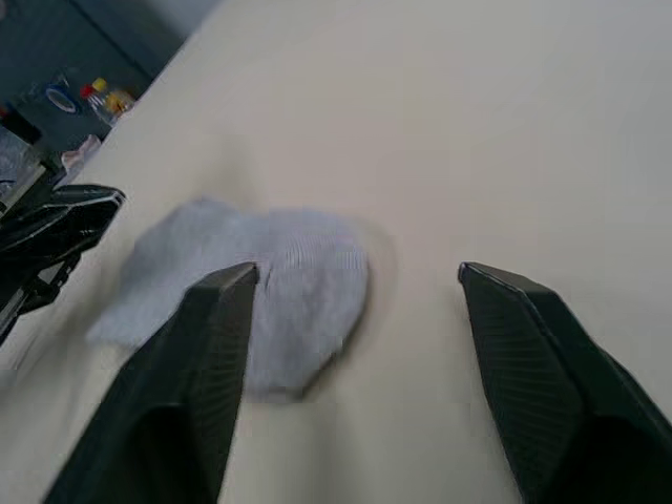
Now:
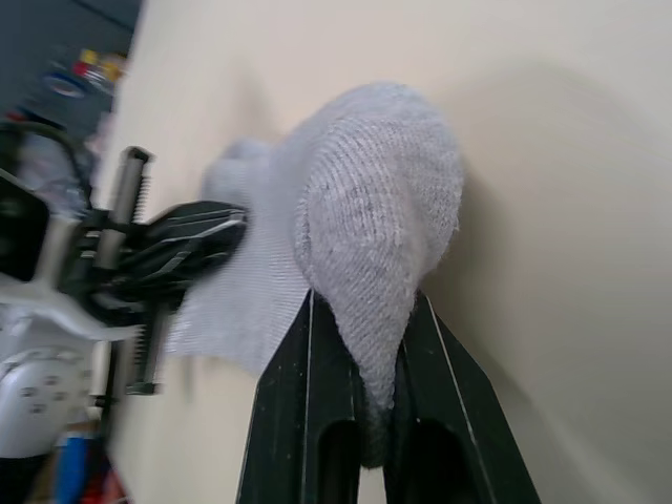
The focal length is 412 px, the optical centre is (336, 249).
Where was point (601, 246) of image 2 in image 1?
[446, 313]
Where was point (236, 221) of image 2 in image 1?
moved
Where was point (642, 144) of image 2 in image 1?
[483, 258]
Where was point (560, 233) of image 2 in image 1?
[425, 301]
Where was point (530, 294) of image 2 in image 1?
[397, 337]
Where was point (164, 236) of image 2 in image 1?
moved
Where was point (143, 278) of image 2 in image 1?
moved
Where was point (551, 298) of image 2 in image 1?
[409, 341]
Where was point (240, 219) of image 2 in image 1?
moved
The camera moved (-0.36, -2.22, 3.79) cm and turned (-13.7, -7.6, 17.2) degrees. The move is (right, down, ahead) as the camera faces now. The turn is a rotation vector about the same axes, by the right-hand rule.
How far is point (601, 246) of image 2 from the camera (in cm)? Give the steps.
Same point in image 1: (446, 313)
Lens distortion: small
Corrected for the turn = (446, 313) rotated by (13.7, 7.6, -17.2) degrees = (507, 170)
Shift in x = 507 - 601 = -94 px
Pixels from centre = 507 - 336 = 171 px
Depth = (focal length · move right - pixels from centre · move ahead) / shift = (412 · (-0.36) - 171 · 3.79) / (-94) = (-148.32 - 648.09) / (-94) = -796.41 / (-94) = 8.5 cm
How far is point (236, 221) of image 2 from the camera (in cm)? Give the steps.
Same point in image 1: it moved, so can't triangulate
Depth by eye ≈ 17.7 cm
